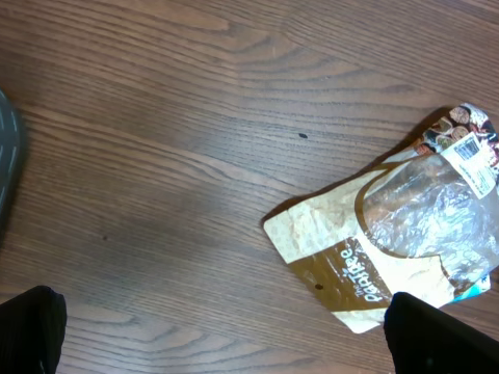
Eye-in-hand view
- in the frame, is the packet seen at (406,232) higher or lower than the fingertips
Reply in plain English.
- The packet seen at (406,232) is higher in the frame.
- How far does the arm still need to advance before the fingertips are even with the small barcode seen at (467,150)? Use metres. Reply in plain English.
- Still 0.200 meters.
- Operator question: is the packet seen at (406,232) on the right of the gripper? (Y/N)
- Y
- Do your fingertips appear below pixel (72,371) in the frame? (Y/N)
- N.
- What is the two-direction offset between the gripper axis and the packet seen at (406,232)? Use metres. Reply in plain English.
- You'd move 0.154 meters right and 0.084 meters down.
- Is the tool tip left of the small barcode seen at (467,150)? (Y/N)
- Y
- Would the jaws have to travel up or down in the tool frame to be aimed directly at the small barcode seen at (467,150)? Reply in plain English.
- It's down in the gripper's frame.
